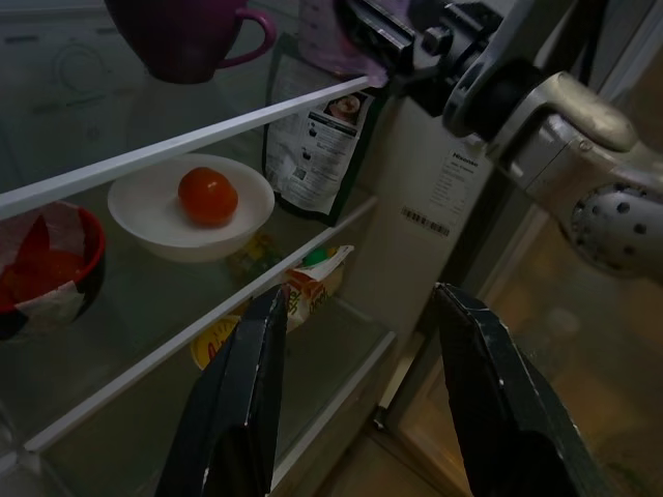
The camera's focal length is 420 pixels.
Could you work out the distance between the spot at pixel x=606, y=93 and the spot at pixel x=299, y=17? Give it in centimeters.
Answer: 29.2
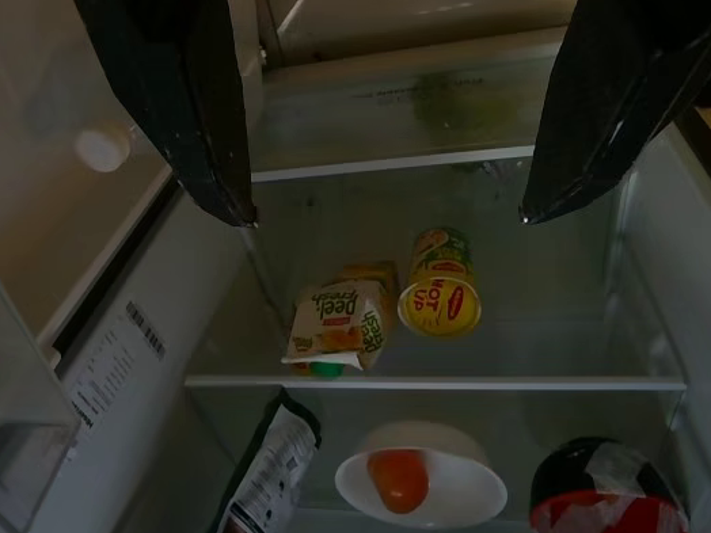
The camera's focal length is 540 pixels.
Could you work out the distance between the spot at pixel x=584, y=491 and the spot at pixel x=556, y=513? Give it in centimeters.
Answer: 9.2
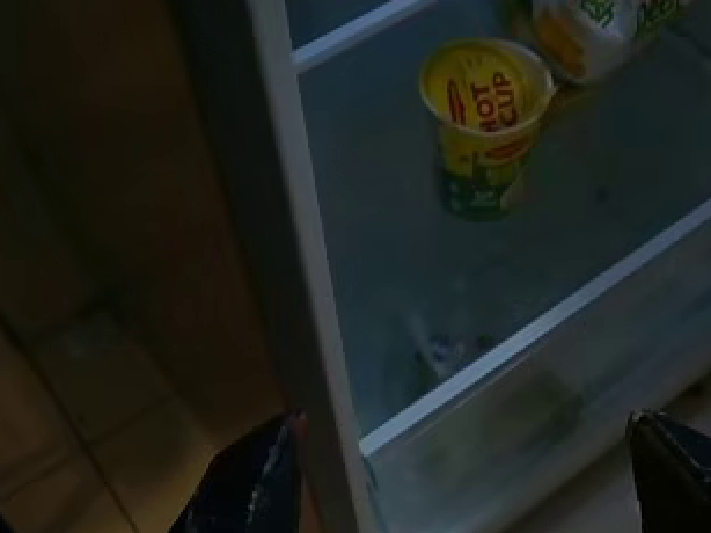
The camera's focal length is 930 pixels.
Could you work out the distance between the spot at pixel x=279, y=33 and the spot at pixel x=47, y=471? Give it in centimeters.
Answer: 81.3
